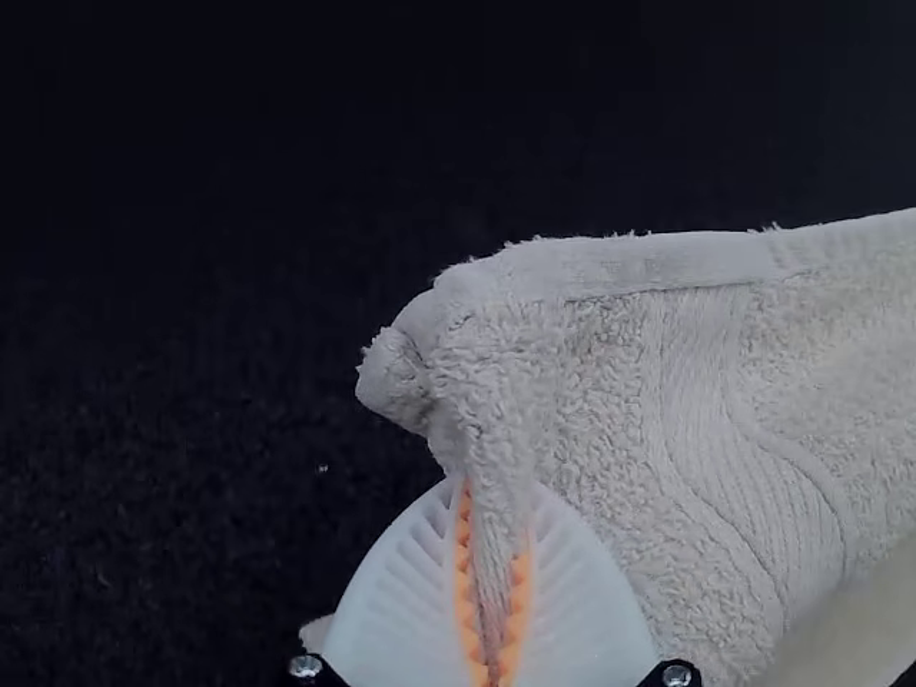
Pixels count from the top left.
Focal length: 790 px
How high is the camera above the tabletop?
19.5 centimetres
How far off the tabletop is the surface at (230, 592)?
0.0 centimetres
